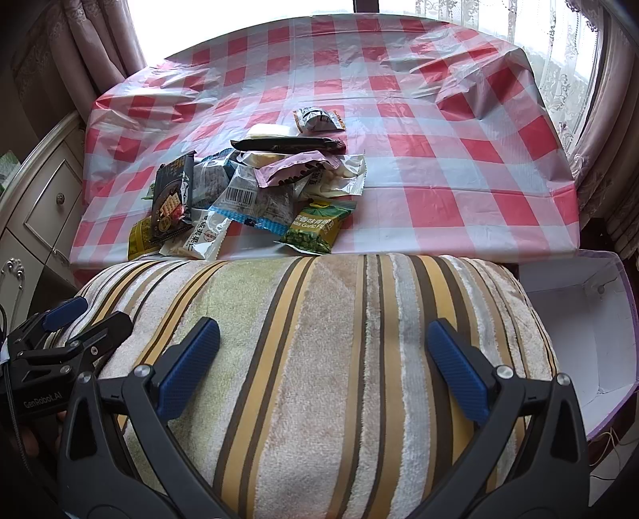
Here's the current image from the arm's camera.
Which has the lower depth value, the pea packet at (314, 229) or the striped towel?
For the pea packet at (314, 229) versus the striped towel, closer to the camera is the striped towel.

